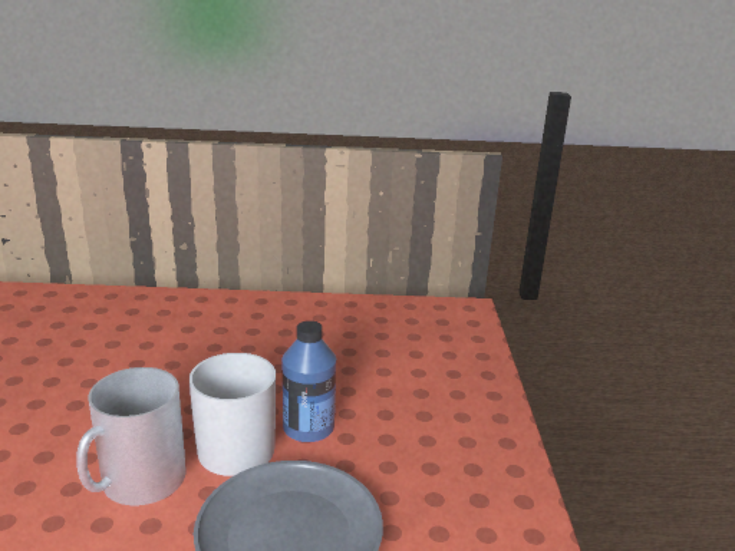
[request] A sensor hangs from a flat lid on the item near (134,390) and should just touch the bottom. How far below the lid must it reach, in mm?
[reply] 109 mm
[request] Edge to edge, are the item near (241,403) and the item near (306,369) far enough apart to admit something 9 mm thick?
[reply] yes
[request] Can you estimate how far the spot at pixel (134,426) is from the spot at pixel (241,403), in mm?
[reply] 111 mm
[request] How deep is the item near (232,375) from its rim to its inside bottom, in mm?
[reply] 102 mm
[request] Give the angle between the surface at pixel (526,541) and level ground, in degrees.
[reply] 0°
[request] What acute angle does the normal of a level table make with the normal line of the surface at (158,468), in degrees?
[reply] 90°
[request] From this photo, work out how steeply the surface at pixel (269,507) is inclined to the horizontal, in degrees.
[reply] 0°
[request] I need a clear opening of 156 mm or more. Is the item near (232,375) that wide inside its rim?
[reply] no
